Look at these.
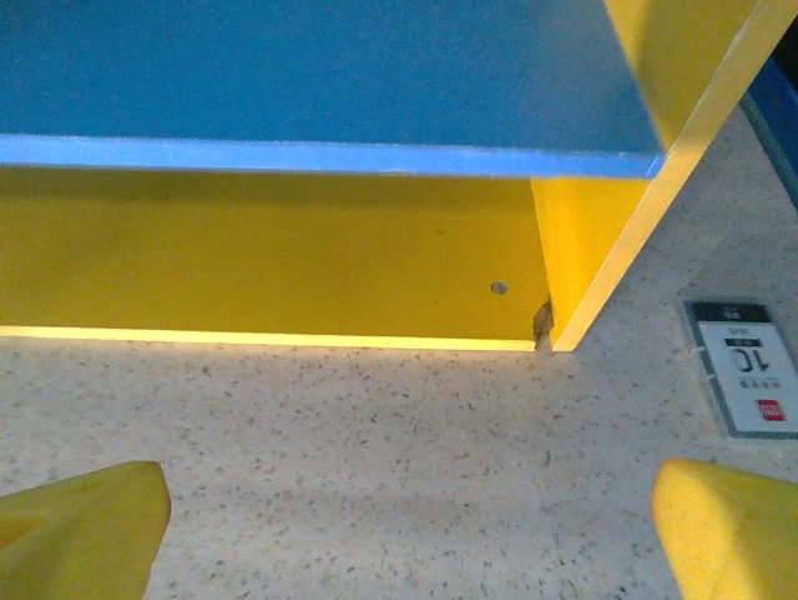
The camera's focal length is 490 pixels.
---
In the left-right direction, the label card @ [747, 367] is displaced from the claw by 19.1cm to the right.
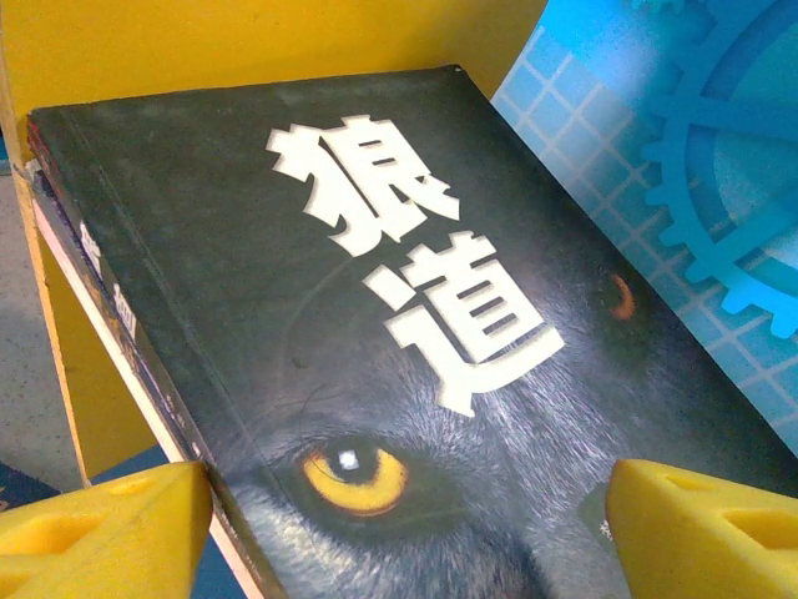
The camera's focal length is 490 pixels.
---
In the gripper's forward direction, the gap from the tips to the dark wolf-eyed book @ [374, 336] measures 2.9cm.
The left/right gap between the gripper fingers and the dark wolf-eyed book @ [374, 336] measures 0.8cm to the left.
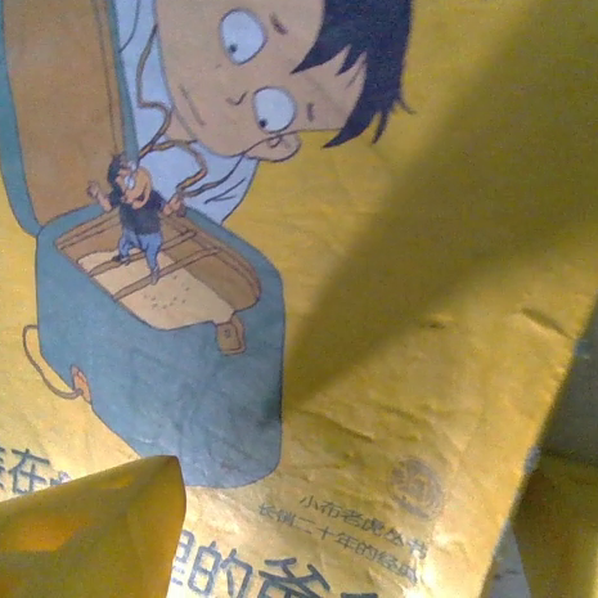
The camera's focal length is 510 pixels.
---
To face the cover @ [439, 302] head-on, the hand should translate 1.4cm to the right and 3.8cm up.
